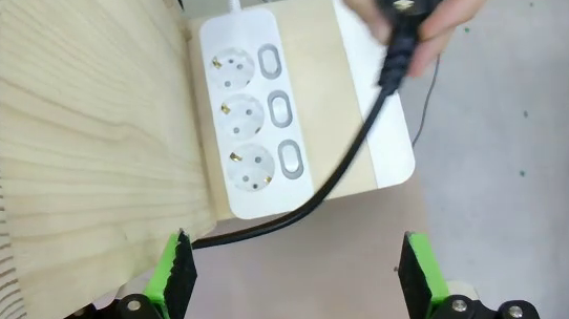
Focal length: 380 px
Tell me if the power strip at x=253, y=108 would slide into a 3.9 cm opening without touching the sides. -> No
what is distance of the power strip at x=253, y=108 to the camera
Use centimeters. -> The power strip at x=253, y=108 has a depth from the camera of 30.5 cm.
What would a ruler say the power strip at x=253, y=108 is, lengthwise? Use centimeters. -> Judging from the image, the power strip at x=253, y=108 is about 17.3 cm long.
